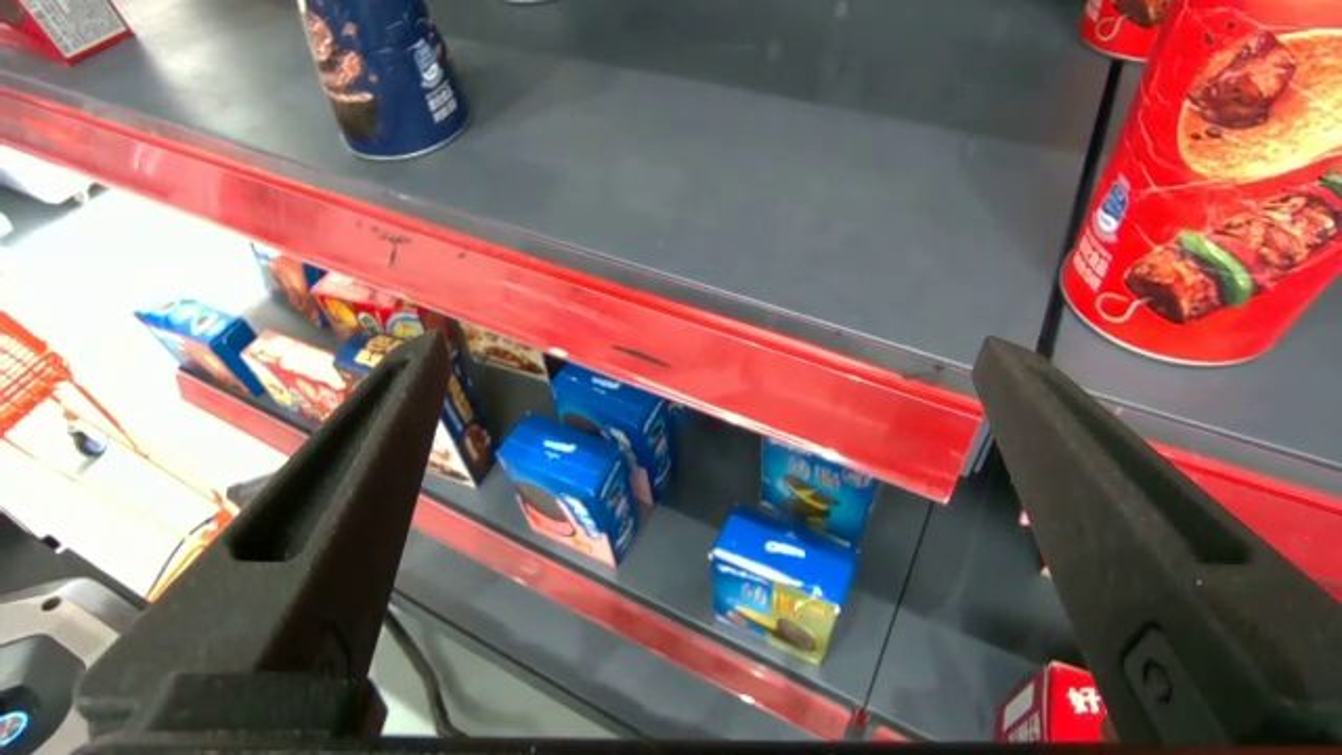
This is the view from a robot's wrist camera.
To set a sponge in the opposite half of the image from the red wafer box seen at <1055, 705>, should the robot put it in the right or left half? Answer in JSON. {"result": "left"}
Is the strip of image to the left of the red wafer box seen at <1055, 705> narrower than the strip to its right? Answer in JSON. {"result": "no"}
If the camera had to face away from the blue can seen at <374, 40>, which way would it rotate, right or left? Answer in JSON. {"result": "right"}
